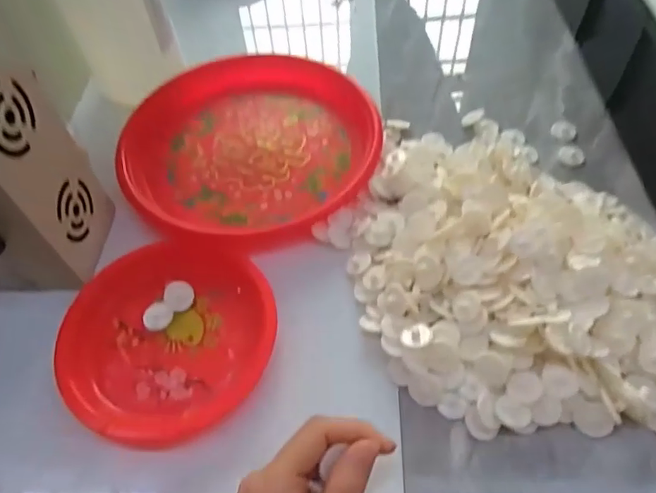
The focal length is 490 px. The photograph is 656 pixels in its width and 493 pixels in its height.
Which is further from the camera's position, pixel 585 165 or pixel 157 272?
pixel 585 165

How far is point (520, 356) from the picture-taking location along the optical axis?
1.053ft

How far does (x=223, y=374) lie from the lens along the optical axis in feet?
1.134

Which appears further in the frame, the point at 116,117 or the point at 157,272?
the point at 116,117

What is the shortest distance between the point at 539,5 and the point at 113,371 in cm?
60.6

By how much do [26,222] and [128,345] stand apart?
0.359ft

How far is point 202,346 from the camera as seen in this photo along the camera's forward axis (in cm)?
36.2

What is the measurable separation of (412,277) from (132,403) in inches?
8.40

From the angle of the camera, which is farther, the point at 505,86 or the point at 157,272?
the point at 505,86

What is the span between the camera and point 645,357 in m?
0.318

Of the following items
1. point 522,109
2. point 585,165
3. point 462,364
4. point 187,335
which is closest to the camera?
point 462,364

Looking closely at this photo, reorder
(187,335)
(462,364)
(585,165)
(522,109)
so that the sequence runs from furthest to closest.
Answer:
(522,109)
(585,165)
(187,335)
(462,364)

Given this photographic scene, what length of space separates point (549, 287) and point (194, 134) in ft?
1.141

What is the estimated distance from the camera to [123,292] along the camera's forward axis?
374 mm

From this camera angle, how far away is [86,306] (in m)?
0.363

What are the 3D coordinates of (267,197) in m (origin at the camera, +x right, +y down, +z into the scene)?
(-0.054, -0.044, 0.436)

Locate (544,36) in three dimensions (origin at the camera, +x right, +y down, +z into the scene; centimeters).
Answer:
(24.7, -24.0, 56.1)

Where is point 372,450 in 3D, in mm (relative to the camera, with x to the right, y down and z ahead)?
(23, 106, 256)

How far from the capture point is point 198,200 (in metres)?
0.443

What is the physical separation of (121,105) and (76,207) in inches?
8.24

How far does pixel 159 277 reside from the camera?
382 mm

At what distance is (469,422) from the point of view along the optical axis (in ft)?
1.040

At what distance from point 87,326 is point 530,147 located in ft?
1.324
